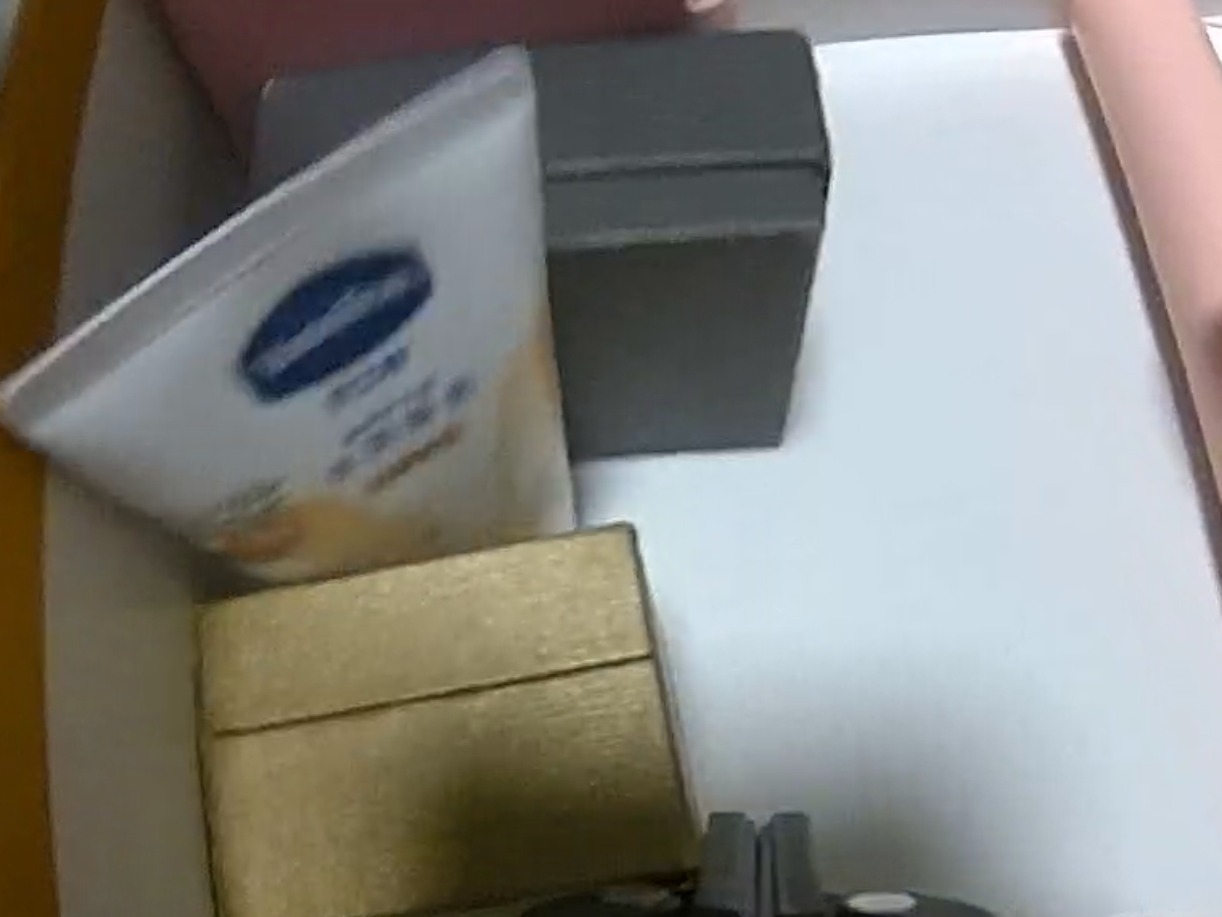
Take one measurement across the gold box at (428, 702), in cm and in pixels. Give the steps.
Real span ≈ 4.3 cm
Opposite edges: (406, 566), (463, 907)
Span in pixels = √((463 - 406)² + (907 - 566)²) = 346 px
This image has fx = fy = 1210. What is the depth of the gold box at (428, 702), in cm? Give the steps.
Distance = focal length · real span / span in pixels = 1210 · 4.3 / 346 = 15.0 cm
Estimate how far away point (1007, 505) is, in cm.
20.9
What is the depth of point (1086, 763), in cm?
19.7
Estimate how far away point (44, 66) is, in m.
0.116
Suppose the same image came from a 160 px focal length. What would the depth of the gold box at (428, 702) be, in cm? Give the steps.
Distance = focal length · real span / span in pixels = 160 · 4.3 / 346 = 2.0 cm
